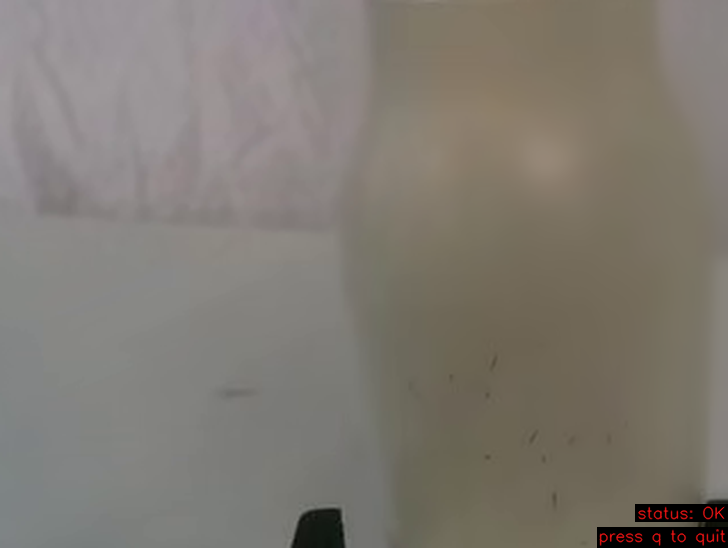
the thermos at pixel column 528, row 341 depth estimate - 13.9 centimetres.
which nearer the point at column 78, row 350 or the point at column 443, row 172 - The point at column 443, row 172.
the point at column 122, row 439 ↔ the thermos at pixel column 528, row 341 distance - 30.9 centimetres.
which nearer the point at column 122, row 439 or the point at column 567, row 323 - The point at column 567, row 323.
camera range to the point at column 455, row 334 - 14.3 centimetres.
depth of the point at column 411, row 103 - 14.0 centimetres.
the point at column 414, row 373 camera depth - 15.7 centimetres.
